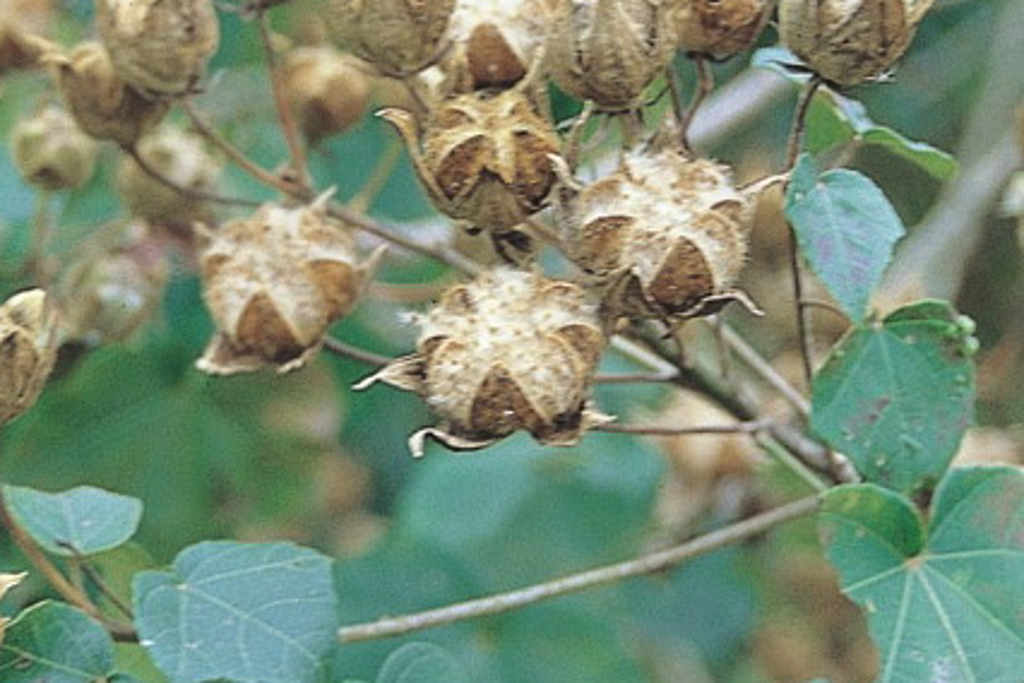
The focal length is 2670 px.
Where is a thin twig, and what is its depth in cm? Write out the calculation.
Position in the image: (580, 578)
Opposite edges: (340, 640), (816, 511)
Size in the image = √((816 − 340)² + (640 − 511)²) = 493 px
True size ≈ 5.6 cm
Depth = focal length × true size / size in the image = 2670 × 5.6 / 493 = 30.3 cm
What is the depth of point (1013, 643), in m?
0.287
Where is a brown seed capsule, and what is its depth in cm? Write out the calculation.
Position in the image: (503, 361)
Opposite edges: (364, 383), (602, 330)
Size in the image = √((602 − 364)² + (383 − 330)²) = 244 px
True size ≈ 2.6 cm
Depth = focal length × true size / size in the image = 2670 × 2.6 / 244 = 28.5 cm
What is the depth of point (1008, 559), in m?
0.293
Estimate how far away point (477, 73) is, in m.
0.299
